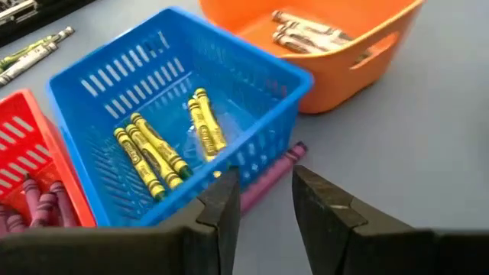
If the hand sits mid-frame, which side of it, left or right, has less room to spare because of the magenta crayon @ x=46, y=205? left
To make the purple crayon @ x=280, y=167 bump the yellow crayon @ x=148, y=176 by a sideways shove, should the shove go rightward or leftward, as the camera sees it? leftward
To move the view from the yellow crayon @ x=148, y=176 over to the purple crayon @ x=280, y=167, should the frame pan left or right? right
Suppose the photo fades out column by column, beginning on the right. Is the magenta crayon @ x=46, y=205 gone before the middle of the picture? no
